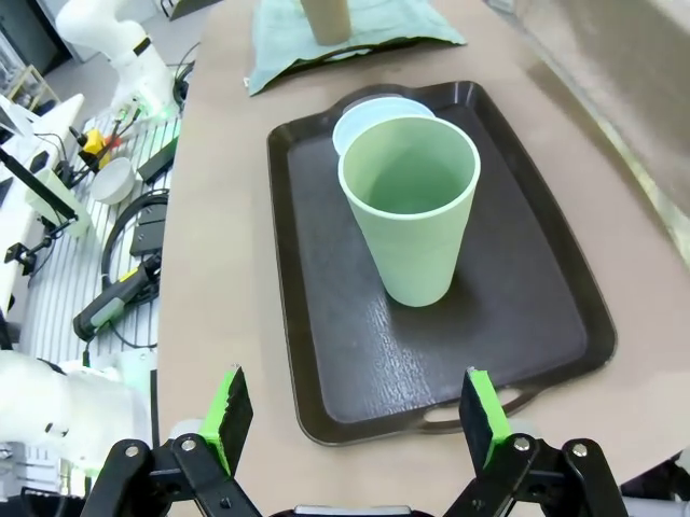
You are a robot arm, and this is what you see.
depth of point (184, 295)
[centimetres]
41.7 cm
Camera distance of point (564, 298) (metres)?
0.331 m
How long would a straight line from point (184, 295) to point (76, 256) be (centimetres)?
49.2 cm
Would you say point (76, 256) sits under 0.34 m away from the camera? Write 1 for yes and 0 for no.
0
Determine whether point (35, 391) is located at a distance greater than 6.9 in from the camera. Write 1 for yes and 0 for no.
1
